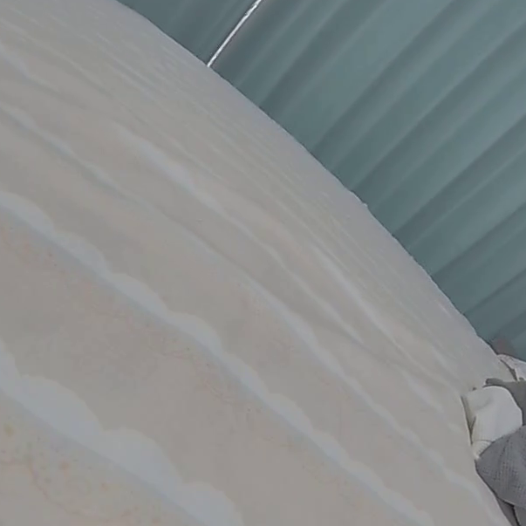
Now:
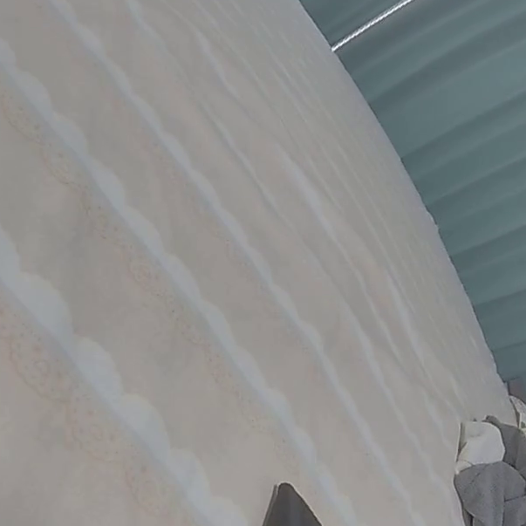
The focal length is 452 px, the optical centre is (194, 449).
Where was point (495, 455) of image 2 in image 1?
[514, 422]
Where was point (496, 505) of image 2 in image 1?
out of view
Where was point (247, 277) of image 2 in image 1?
[49, 269]
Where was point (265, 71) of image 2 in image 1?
[99, 66]
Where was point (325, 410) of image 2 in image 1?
[247, 437]
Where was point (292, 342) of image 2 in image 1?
[158, 346]
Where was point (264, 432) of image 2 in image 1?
[106, 515]
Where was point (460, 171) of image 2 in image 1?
[372, 145]
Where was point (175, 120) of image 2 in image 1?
out of view
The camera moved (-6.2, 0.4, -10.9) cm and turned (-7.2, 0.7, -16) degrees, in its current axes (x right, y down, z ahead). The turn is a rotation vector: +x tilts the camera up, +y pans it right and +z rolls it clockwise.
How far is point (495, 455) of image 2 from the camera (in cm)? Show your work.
In image 1: (514, 422)
Lens distortion: too large to triangulate
Depth ≈ 53.8 cm
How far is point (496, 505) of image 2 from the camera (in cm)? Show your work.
In image 1: out of view, so can't triangulate
Depth ≈ 48.3 cm
